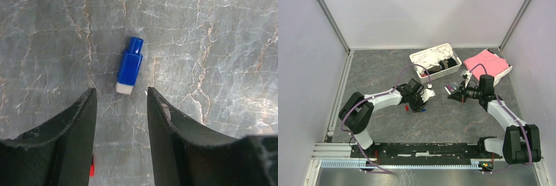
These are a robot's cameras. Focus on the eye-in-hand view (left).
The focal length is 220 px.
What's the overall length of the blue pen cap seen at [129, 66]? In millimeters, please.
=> 42
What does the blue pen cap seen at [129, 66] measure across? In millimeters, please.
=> 14
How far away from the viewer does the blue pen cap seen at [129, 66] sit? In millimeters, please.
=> 152
